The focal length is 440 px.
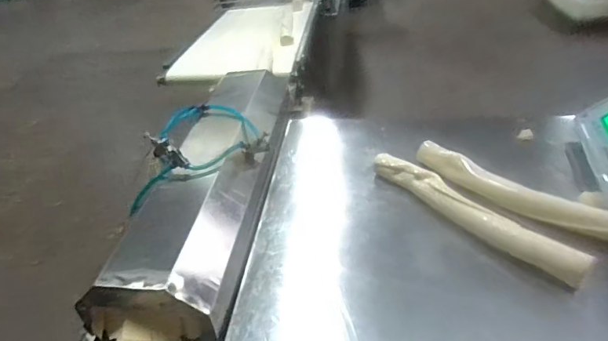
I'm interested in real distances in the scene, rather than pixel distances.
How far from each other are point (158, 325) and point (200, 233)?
0.139m

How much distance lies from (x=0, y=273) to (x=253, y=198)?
6.784 ft

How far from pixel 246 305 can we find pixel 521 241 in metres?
0.418

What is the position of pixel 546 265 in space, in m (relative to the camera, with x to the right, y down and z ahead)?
(0.343, 0.134, 0.667)

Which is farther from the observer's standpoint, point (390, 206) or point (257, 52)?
point (257, 52)

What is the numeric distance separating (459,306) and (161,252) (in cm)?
43.3

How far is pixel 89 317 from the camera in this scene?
61.8cm

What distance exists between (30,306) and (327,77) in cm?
199.8

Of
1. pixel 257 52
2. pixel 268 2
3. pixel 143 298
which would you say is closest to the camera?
pixel 143 298

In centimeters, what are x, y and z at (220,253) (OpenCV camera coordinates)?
(-12.7, 12.6, 65.9)

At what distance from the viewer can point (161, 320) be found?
1.946 ft

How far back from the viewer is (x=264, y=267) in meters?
0.713

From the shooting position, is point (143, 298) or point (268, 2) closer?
point (143, 298)

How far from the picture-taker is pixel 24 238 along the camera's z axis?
7.215 feet

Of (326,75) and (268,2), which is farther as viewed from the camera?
(326,75)

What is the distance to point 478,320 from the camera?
629mm

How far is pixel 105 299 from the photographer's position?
59.1cm

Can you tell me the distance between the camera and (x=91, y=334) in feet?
2.054

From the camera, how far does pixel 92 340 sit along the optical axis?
625mm

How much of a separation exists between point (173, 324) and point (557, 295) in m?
0.533

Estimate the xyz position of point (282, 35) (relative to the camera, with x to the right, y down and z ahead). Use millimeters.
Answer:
(-81, -478, 1527)

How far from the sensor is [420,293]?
2.208ft

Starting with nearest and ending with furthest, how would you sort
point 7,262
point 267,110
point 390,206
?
point 390,206
point 267,110
point 7,262
